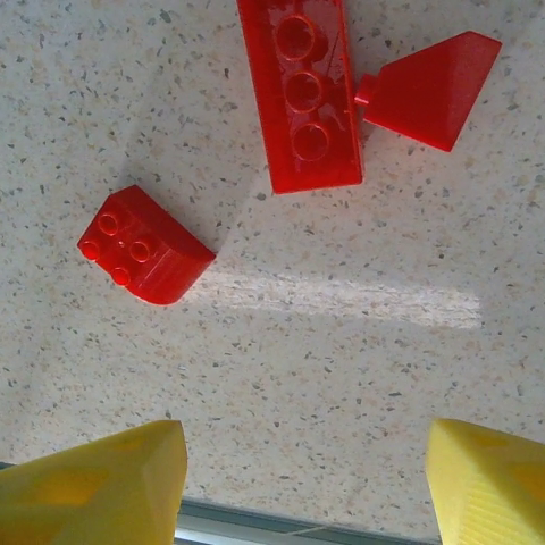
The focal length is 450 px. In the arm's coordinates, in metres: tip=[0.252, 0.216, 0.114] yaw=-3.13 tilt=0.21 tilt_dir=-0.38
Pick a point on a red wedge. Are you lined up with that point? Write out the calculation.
Red wedge: pixel (434, 85)
Spot straight below the gripper: (351, 267)
Error right in the picture: about 0.026 m
Error up in the picture: about 0.070 m
Picture right, in the arm's axes = (cos(yaw), sin(yaw)) = (cos(-3.13), sin(-3.13)) = (-1.000, -0.012)
Picture up, in the arm's axes = (-sin(yaw), cos(yaw)) = (0.012, -1.000)
Move = error right * picture right + error up * picture up = 0.026 * (-1.000, -0.012) + 0.070 * (0.012, -1.000) = (-0.025, -0.070) m
Target = tip + move = (0.252, 0.216) + (-0.025, -0.070) = (0.227, 0.146) m
Length of the move = sqrt((-0.025)^2 + (-0.070)^2) = 0.074 m
Lined up (within 0.02 m)? 0.074 >= 0.02, so no
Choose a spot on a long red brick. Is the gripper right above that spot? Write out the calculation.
Long red brick: pixel (298, 97)
Spot straight below the gripper: (351, 267)
Error right in the picture: about -0.016 m
Error up in the picture: about 0.067 m
Picture right, in the arm's axes = (cos(yaw), sin(yaw)) = (cos(-3.13), sin(-3.13)) = (-1.000, -0.012)
Picture up, in the arm's axes = (-sin(yaw), cos(yaw)) = (0.012, -1.000)
Move = error right * picture right + error up * picture up = -0.016 * (-1.000, -0.012) + 0.067 * (0.012, -1.000) = (0.017, -0.067) m
Target = tip + move = (0.252, 0.216) + (0.017, -0.067) = (0.269, 0.149) m
Length of the move = sqrt(0.017^2 + (-0.067)^2) = 0.069 m
Lined up (within 0.02 m)? 0.069 >= 0.02, so no
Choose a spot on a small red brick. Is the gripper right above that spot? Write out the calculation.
Small red brick: pixel (144, 244)
Spot straight below the gripper: (351, 267)
Error right in the picture: about -0.080 m
Error up in the picture: about 0.014 m
Picture right, in the arm's axes = (cos(yaw), sin(yaw)) = (cos(-3.13), sin(-3.13)) = (-1.000, -0.012)
Picture up, in the arm's axes = (-sin(yaw), cos(yaw)) = (0.012, -1.000)
Move = error right * picture right + error up * picture up = -0.080 * (-1.000, -0.012) + 0.014 * (0.012, -1.000) = (0.080, -0.013) m
Target = tip + move = (0.252, 0.216) + (0.080, -0.013) = (0.332, 0.203) m
Length of the move = sqrt(0.080^2 + (-0.013)^2) = 0.081 m
Lined up (within 0.02 m)? 0.081 >= 0.02, so no
